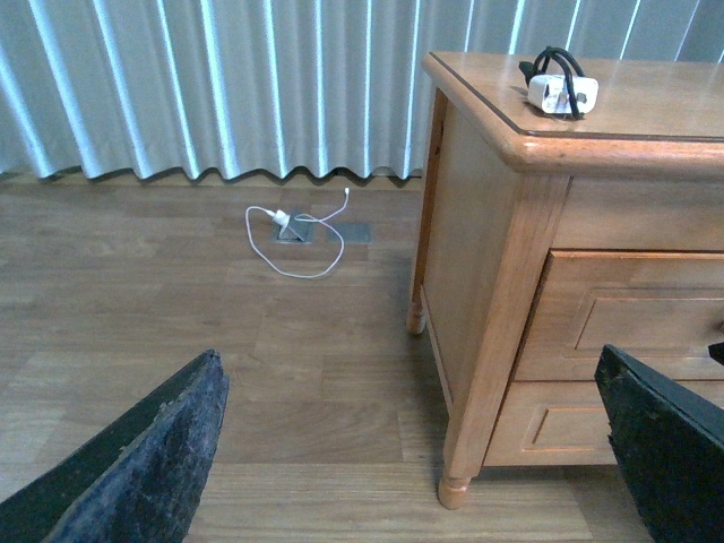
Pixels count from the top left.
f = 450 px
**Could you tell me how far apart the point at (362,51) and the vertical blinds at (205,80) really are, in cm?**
Estimated: 47.6 centimeters.

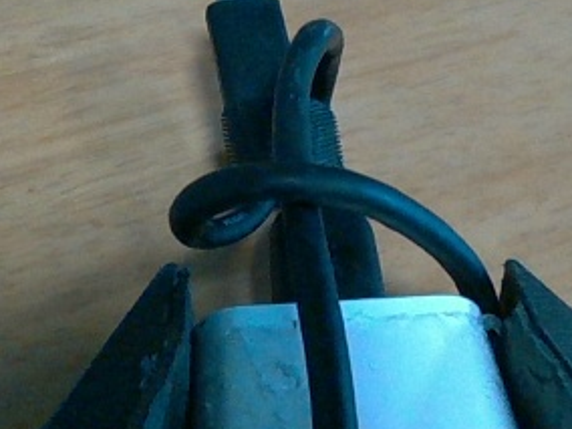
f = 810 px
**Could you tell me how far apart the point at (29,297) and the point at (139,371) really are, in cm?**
Estimated: 5.1 centimeters.

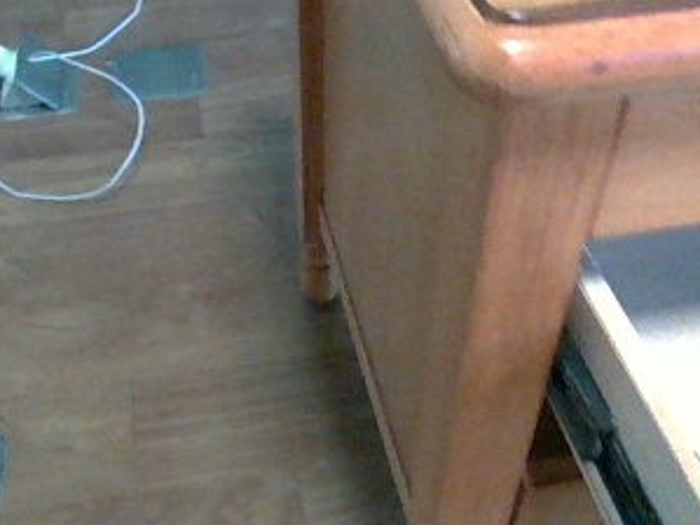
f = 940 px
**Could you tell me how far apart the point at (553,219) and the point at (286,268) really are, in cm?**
Estimated: 62.9 centimeters.

